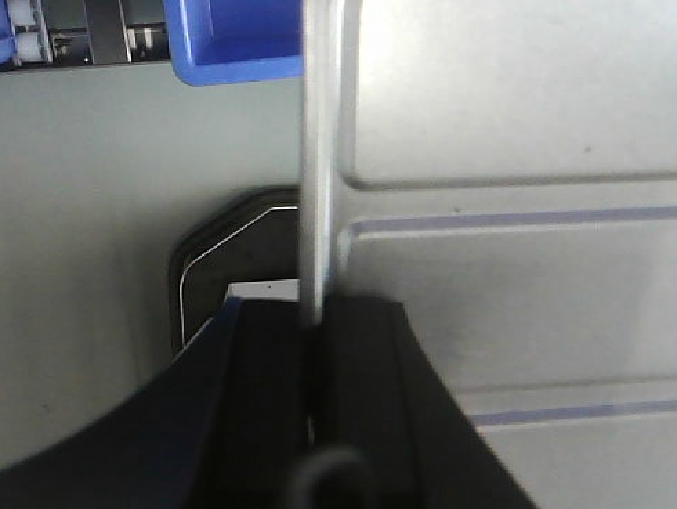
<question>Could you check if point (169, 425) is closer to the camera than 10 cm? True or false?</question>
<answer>true</answer>
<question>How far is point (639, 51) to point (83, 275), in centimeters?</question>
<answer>93.8 cm</answer>
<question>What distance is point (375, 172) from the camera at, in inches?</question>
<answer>4.5 in</answer>
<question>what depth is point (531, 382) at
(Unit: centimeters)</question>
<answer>13.8 cm</answer>
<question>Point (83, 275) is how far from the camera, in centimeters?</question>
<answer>95.4 cm</answer>
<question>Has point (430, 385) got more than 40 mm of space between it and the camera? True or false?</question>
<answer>true</answer>
